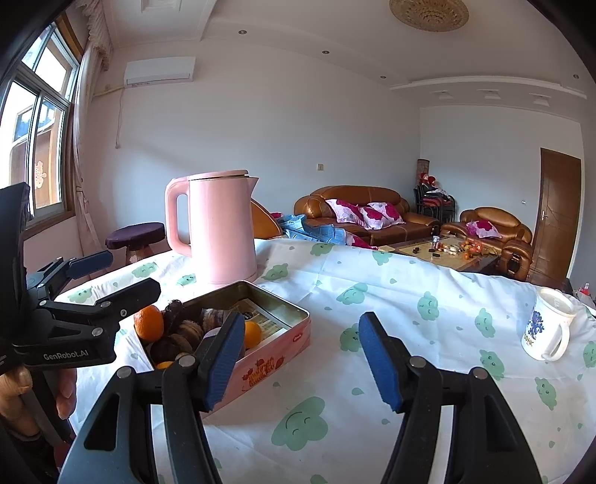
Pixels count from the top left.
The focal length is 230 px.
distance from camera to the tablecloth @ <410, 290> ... 0.40 metres.
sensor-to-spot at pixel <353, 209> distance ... 2.58 metres.
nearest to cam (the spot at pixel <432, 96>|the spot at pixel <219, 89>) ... The spot at pixel <219, 89>.
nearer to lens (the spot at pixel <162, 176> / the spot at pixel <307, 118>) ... The spot at pixel <162, 176>.
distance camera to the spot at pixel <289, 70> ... 2.26 metres.
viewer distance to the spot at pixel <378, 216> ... 2.71 metres.
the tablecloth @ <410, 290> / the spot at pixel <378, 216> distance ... 2.50 metres.
